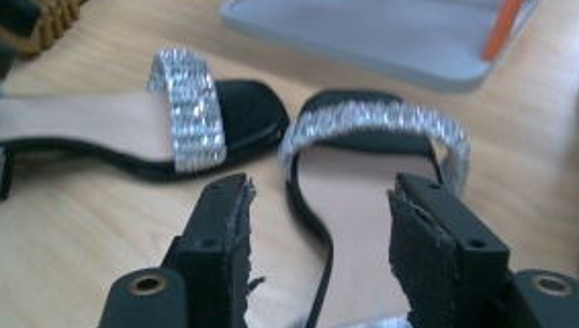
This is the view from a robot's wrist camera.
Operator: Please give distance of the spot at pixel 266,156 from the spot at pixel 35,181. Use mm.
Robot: 154 millimeters.
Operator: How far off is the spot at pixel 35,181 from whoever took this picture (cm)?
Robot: 29.0 centimeters.
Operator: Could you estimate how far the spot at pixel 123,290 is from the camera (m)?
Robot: 0.065 meters.
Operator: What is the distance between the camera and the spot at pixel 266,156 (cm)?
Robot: 28.5 centimeters.
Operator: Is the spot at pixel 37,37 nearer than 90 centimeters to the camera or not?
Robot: Yes.
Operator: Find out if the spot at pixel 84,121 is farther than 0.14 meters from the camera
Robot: Yes.
